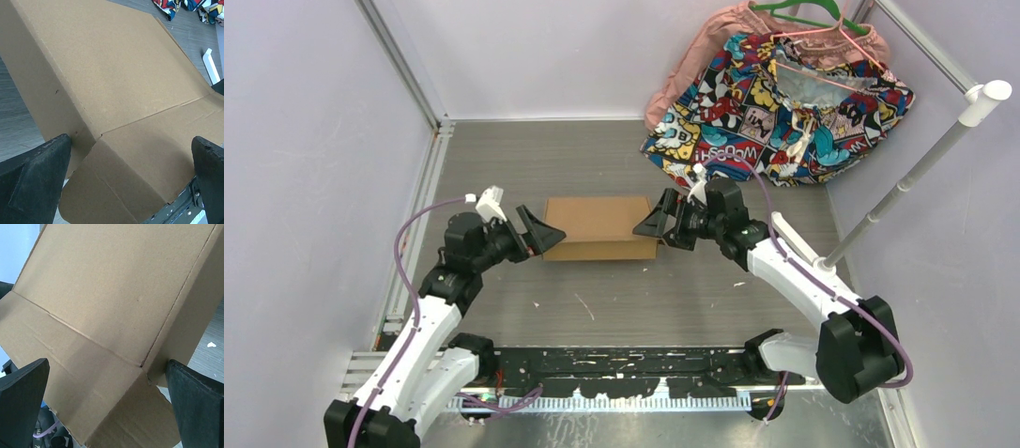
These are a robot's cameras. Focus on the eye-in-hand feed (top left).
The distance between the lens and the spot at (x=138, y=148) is 13.6 cm.
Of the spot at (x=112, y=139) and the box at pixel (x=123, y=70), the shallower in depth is the spot at (x=112, y=139).
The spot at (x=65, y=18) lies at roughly 19.0 cm from the camera.
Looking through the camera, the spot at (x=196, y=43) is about 61.4 cm away.
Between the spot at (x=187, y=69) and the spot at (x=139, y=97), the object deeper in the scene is the spot at (x=187, y=69).
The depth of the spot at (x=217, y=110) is 24.6 cm.
